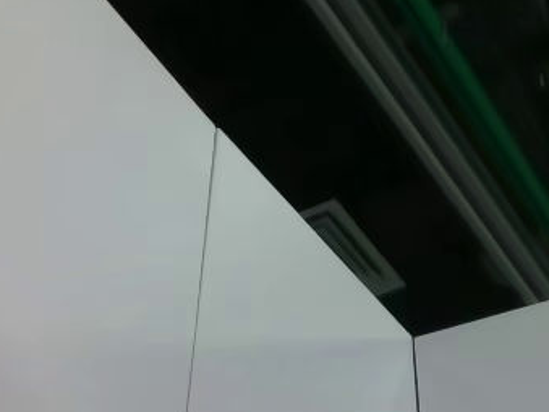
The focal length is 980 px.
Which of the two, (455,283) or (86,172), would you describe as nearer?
(86,172)

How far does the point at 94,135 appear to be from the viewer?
28.79 inches

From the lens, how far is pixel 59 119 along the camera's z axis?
70.0cm

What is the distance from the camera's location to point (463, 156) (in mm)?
3164

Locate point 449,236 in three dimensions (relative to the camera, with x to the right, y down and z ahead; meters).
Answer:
(0.603, 0.103, 3.365)

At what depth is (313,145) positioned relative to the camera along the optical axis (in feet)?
9.716

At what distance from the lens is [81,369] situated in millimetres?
631

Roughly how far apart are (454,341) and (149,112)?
1.659 ft

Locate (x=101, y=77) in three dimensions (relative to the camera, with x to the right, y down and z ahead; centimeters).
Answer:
(-13.1, -9.8, 76.6)

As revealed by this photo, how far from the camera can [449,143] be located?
3045mm

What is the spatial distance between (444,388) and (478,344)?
0.214 ft

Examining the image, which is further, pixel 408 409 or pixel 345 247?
pixel 345 247

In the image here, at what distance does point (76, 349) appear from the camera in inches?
24.98

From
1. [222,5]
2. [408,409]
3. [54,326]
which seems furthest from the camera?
[222,5]

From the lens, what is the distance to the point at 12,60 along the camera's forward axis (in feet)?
2.225

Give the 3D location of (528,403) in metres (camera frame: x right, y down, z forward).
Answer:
(0.274, 0.212, 1.044)

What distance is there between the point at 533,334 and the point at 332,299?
25.2 cm

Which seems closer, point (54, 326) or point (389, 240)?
point (54, 326)

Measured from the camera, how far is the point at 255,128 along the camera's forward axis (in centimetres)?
289.2

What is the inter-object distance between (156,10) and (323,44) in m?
0.450

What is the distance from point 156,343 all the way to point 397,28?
2199 mm

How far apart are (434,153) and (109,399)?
8.236ft

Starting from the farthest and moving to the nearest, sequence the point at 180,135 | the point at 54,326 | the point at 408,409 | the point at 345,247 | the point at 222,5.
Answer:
the point at 345,247, the point at 222,5, the point at 408,409, the point at 180,135, the point at 54,326
